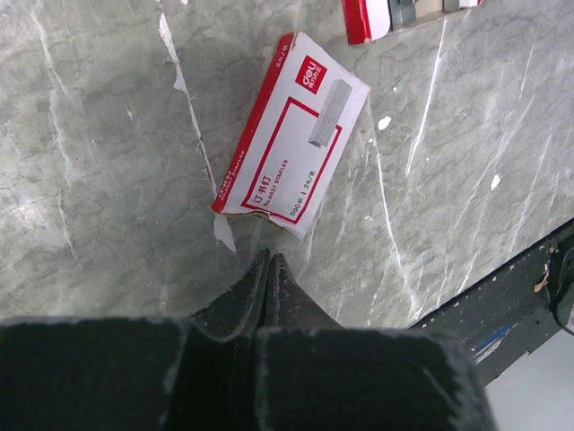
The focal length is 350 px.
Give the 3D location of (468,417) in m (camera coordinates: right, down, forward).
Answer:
(0.015, 0.017, 0.029)

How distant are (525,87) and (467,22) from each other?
0.221 feet

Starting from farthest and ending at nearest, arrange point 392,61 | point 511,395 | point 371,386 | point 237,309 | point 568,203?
point 511,395, point 568,203, point 392,61, point 237,309, point 371,386

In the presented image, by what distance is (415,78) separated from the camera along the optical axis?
0.16 metres

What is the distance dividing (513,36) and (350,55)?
109mm

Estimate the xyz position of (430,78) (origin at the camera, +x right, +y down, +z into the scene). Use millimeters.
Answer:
(70, -67, 167)

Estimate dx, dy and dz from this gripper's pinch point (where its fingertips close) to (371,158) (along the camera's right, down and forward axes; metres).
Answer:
(0.046, -0.045, 0.015)

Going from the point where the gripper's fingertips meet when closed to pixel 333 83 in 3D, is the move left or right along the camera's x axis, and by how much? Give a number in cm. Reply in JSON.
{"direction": "right", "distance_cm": 2.3}

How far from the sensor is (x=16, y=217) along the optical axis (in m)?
0.10

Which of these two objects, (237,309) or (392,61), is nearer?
(237,309)

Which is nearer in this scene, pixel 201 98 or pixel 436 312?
pixel 201 98

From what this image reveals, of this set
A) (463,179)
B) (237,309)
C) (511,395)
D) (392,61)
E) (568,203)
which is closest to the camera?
(237,309)

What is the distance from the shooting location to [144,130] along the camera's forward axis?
11.4cm

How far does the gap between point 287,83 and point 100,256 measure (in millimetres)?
88

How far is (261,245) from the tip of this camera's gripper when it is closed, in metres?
0.007

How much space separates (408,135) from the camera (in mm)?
171

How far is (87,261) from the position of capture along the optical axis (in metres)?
0.12

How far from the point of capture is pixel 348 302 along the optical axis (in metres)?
0.19

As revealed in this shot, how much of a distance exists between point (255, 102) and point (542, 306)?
1.056 feet

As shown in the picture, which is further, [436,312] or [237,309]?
[436,312]

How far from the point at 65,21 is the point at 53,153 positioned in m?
0.04

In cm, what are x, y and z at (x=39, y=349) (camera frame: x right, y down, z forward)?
(-2.3, 1.2, 3.3)

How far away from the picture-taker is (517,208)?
0.24 meters

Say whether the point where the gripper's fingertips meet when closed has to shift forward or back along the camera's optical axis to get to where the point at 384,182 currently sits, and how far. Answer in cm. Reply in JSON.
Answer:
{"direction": "forward", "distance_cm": 2.4}

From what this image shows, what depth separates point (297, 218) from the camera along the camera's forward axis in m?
0.14

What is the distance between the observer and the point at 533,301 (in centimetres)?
29.8

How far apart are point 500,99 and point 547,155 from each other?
0.08m
